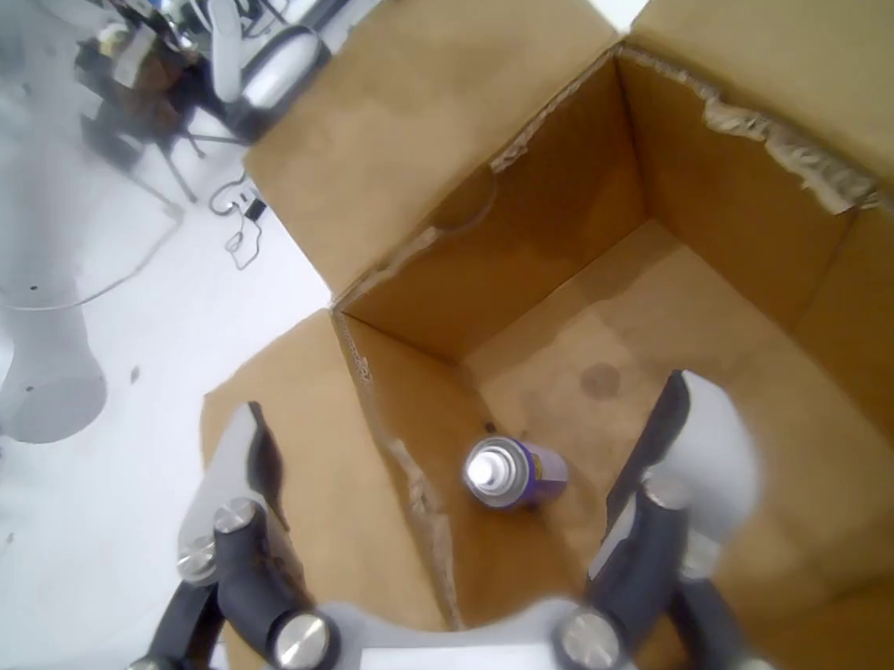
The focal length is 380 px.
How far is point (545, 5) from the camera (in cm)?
19.1
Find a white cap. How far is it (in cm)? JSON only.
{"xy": [484, 470], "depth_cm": 22.5}
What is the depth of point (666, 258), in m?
0.30
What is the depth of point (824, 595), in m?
0.21
